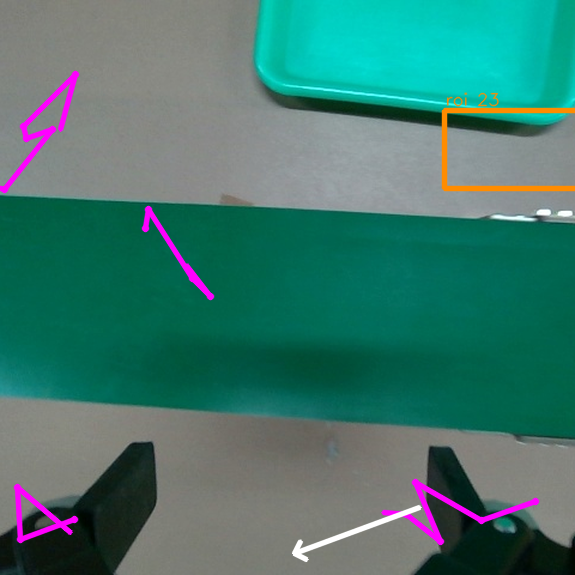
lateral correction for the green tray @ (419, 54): right
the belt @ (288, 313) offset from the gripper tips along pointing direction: 6.6 inches
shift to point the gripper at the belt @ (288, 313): left 0.6 inches; up 0.9 inches
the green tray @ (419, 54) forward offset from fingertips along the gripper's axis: 9.4 inches
